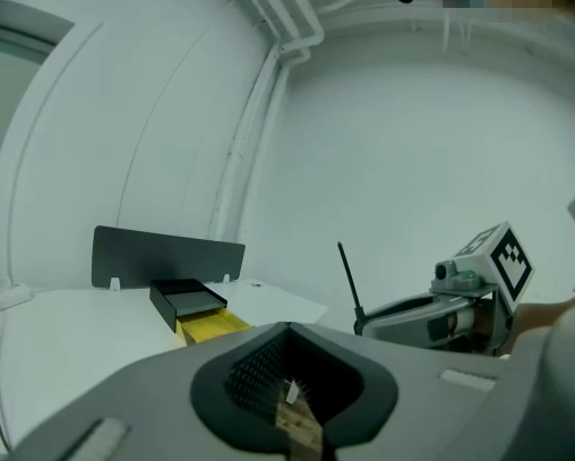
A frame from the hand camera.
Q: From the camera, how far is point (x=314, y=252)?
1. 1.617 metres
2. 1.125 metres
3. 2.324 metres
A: 2.
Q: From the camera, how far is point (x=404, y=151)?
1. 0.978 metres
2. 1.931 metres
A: 1.
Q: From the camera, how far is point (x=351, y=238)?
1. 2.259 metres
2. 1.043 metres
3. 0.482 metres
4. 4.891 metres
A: 2.
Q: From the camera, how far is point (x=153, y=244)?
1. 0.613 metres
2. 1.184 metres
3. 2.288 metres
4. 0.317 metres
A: 1.
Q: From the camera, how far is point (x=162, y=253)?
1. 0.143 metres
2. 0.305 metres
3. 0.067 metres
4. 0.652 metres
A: 4.
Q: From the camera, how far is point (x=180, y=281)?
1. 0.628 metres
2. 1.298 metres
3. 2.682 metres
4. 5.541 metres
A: 1.
